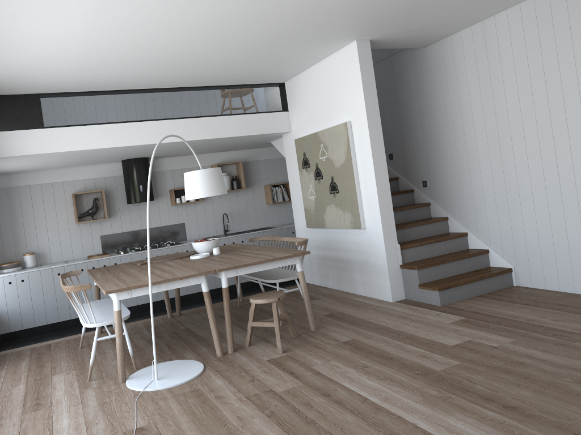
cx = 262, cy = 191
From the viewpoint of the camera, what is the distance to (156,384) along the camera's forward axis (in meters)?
3.83

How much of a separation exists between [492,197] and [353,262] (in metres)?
1.70

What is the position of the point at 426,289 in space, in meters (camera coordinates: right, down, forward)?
(1.68, 1.00, 5.09)

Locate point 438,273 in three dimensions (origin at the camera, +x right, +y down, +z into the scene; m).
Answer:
(1.87, 0.88, 5.31)

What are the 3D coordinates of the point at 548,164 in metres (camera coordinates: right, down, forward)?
(2.76, -0.25, 4.82)

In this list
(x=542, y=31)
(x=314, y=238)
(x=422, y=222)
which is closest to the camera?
(x=542, y=31)

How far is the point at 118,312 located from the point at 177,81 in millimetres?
3086

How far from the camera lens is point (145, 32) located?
4253 millimetres

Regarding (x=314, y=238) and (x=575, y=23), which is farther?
(x=314, y=238)

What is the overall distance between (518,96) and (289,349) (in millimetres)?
3376

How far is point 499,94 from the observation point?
5.24 metres

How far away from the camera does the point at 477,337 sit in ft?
12.8

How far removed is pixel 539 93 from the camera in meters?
4.82

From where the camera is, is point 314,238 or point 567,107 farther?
point 314,238

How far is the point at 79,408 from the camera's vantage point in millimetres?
3604

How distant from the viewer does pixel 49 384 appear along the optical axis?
4.23 meters

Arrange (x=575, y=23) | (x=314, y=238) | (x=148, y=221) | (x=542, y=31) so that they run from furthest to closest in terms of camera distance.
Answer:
(x=314, y=238) → (x=542, y=31) → (x=575, y=23) → (x=148, y=221)

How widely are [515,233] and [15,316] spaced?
20.5ft

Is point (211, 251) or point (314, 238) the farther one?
point (314, 238)

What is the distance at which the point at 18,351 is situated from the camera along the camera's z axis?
550 cm

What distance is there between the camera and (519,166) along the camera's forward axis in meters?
5.13

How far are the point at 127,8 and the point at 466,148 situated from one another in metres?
4.00

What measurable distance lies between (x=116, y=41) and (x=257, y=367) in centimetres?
300
